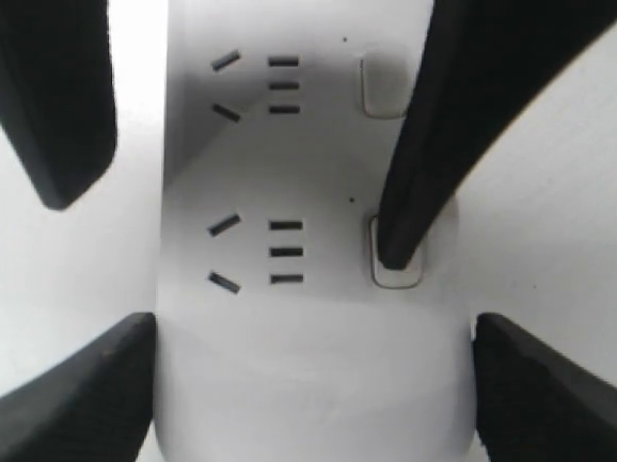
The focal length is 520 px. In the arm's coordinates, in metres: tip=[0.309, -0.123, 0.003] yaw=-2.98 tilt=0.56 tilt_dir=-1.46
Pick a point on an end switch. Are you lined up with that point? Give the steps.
End switch: pixel (398, 274)
Spot straight below the gripper: (320, 372)
Error right in the picture ≈ 0.017 m
Error up in the picture ≈ 0.022 m
Picture right, in the arm's axes = (cos(yaw), sin(yaw)) = (cos(-2.98), sin(-2.98)) = (-0.987, -0.161)
Picture up, in the arm's axes = (-sin(yaw), cos(yaw)) = (0.161, -0.987)
Move = error right × picture right + error up × picture up = 0.017 × (-0.987, -0.161) + 0.022 × (0.161, -0.987) = (-0.013, -0.024) m
Goal = tip + move = (0.309, -0.123) + (-0.013, -0.024) = (0.296, -0.147) m
Distance to move = √((-0.013)² + (-0.024)²) = 0.027 m
Lined up (within 0.02 m)? 0.027 ≥ 0.02, so no
